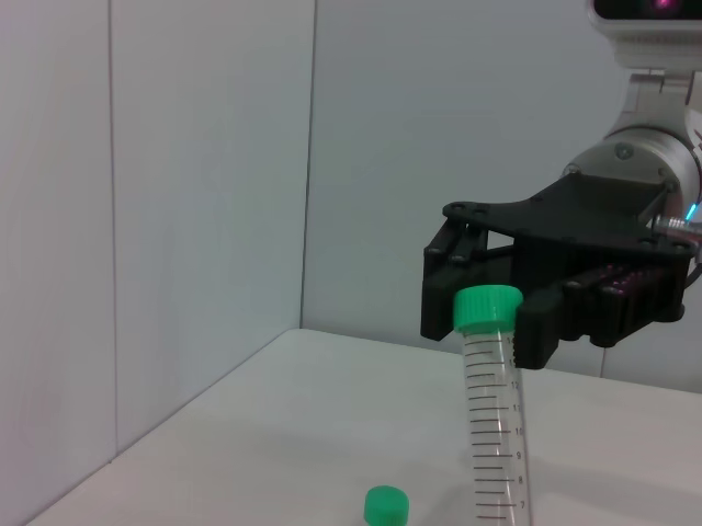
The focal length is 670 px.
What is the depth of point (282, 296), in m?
0.829
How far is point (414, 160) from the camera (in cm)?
80.2
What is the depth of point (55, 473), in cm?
48.3
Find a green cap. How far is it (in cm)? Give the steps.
Pixel: (386, 501)
Opposite edges: (365, 505), (408, 505)
Apparent size = 408 - 365 = 43 px
Actual size ≈ 1.9 cm
Depth = focal length · actual size / apparent size = 670 · 1.9 / 43 = 29.6 cm
